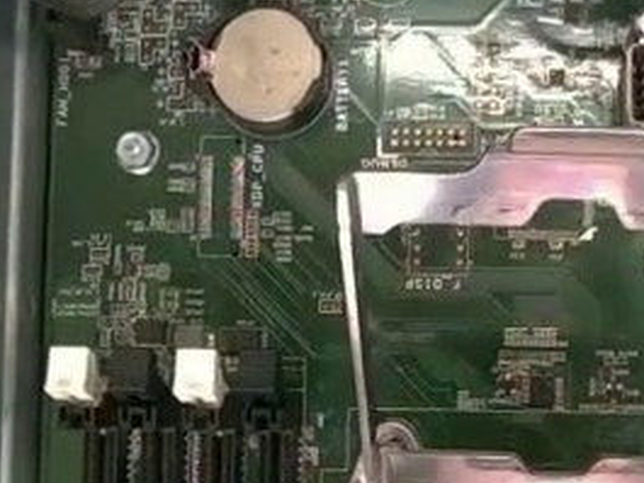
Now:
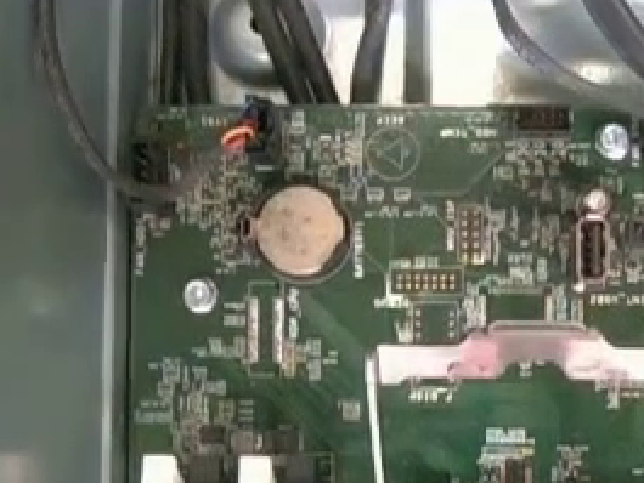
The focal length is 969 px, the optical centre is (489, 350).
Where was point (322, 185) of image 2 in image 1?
[295, 11]
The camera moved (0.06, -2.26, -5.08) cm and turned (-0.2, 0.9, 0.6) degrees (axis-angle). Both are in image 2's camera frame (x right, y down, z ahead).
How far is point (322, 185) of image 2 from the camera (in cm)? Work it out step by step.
In image 1: (295, 11)
Lens distortion: small
Without the rotation = (295, 11) rotated by (0.2, -0.9, -0.6) degrees = (275, 8)
Parallax in y = 8 - 185 = -177 px
Pixels from centre = 8 - 350 = -342 px
Depth = (focal length · move down - pixels from centre · move ahead) / parallax = (969 · (-2.26) - (-342) · (-5.08)) / (-177) = (-2189.94 - 1737.36) / (-177) = -3927.3 / (-177) = 22.2 cm
